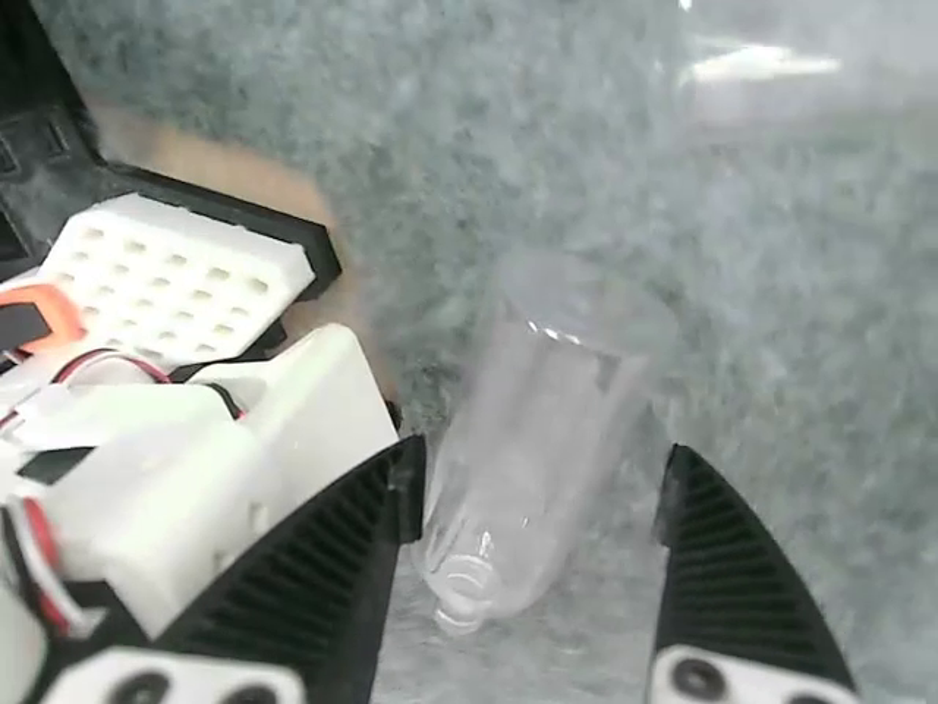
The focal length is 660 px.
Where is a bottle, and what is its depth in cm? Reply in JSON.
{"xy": [557, 368], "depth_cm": 17.3}
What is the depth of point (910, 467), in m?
0.171
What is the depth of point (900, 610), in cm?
19.4
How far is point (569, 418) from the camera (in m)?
0.178
